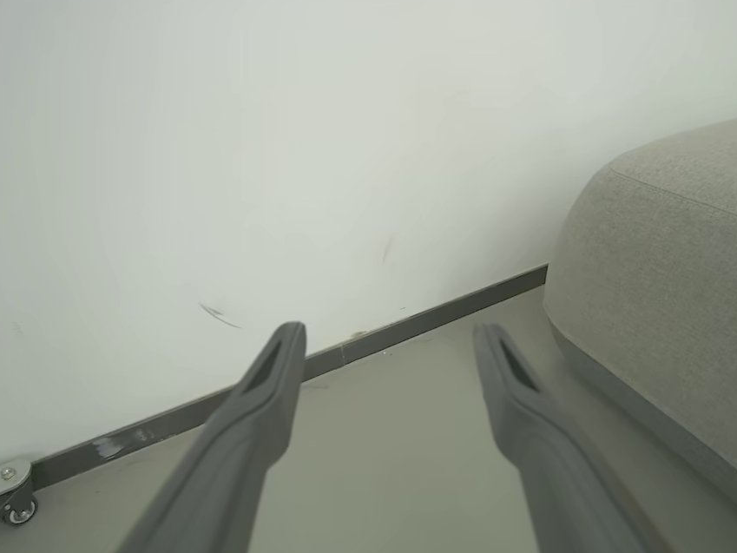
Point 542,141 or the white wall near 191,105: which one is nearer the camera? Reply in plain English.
The white wall near 191,105 sits closer.
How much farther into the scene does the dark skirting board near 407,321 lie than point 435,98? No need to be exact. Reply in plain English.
Depth difference is 183 millimeters.
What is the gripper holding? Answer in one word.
Nothing
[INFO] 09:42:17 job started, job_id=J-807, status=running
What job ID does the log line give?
The job ID in the log line is J-807.
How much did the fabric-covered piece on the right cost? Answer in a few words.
Can't tell from the photo.
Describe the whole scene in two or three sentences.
Two grey gripper fingers reach over a plain grey floor towards a white wall with a few scuff marks and a dark skirting board. A rounded piece covered in grey fabric stands on the right. Part of a caster wheel shows at the lower left.
